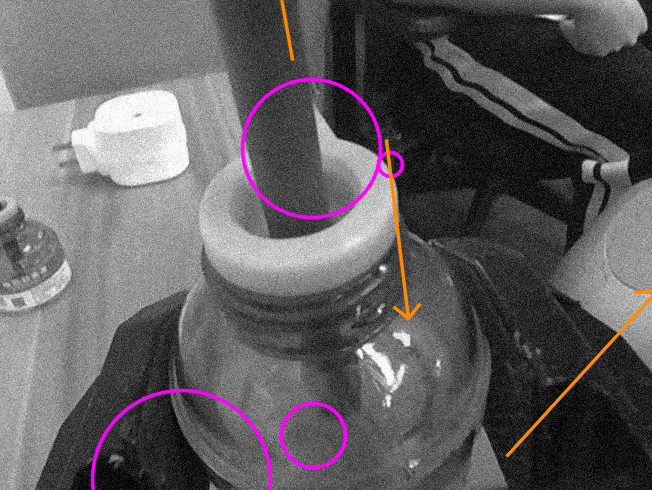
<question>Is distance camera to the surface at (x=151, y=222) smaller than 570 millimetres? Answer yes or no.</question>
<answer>yes</answer>
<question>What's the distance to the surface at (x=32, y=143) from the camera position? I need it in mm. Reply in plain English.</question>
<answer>The surface at (x=32, y=143) sits 419 millimetres from the camera.</answer>
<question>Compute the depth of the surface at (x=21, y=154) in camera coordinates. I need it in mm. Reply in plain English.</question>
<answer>The estimated depth of the surface at (x=21, y=154) from the camera is 403 millimetres.</answer>
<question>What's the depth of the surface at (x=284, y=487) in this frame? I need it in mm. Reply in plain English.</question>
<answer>The camera sees the surface at (x=284, y=487) at a depth of 70 millimetres.</answer>
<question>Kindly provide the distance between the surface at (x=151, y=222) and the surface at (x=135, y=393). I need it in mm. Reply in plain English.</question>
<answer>Measured point to point, the surface at (x=151, y=222) and the surface at (x=135, y=393) are 277 millimetres apart.</answer>
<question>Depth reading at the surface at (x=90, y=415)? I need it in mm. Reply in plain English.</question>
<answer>The depth at the surface at (x=90, y=415) is 66 millimetres.</answer>
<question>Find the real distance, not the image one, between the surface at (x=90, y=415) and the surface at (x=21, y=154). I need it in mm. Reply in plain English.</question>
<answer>The direct distance between the surface at (x=90, y=415) and the surface at (x=21, y=154) works out to 399 millimetres.</answer>
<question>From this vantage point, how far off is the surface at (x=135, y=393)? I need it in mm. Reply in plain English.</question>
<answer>The camera is separated from the surface at (x=135, y=393) by 68 millimetres.</answer>
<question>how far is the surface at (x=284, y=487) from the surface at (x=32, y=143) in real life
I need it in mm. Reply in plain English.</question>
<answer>The segment joining the surface at (x=32, y=143) and the surface at (x=284, y=487) has a length of 425 millimetres.</answer>
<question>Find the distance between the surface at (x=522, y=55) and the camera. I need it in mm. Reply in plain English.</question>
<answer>The surface at (x=522, y=55) sits 817 millimetres from the camera.</answer>
